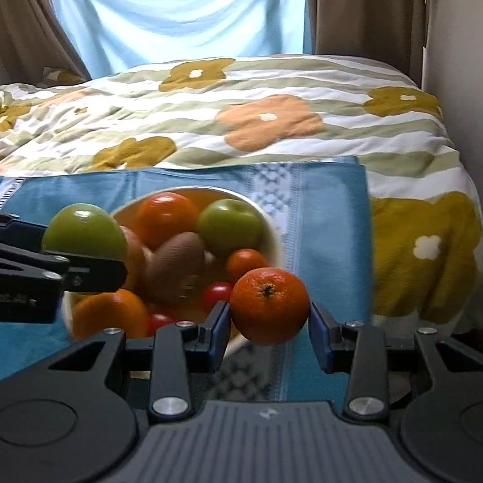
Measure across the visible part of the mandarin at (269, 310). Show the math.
Actual size ≈ 3.3 cm
Edge pixels: (269, 267), (269, 344)
Apparent size = 344 - 267 = 77 px
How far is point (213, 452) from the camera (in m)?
0.045
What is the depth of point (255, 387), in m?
0.231
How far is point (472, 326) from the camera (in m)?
0.604
